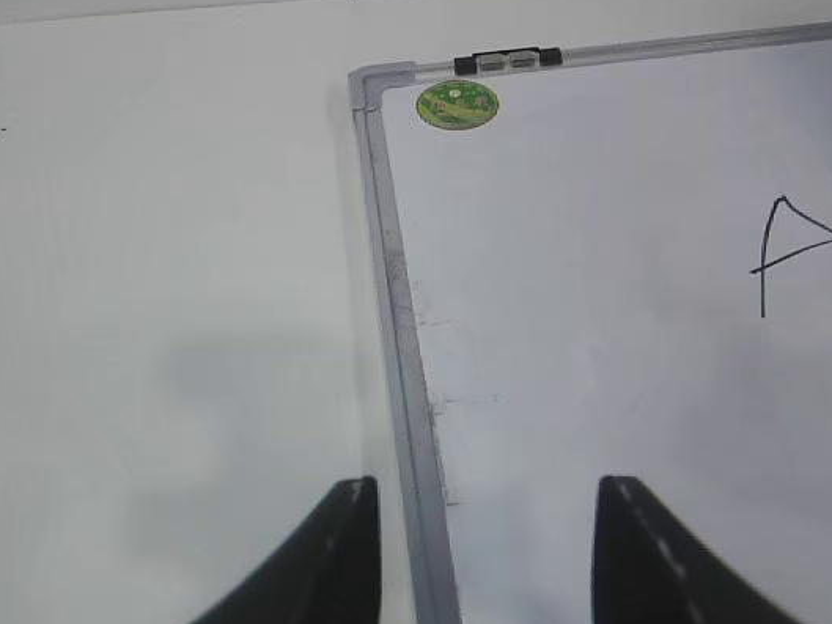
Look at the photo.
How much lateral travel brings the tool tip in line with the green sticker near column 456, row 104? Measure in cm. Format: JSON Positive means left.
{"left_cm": 1.6}

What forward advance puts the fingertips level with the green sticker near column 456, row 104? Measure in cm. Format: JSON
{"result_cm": 44.0}

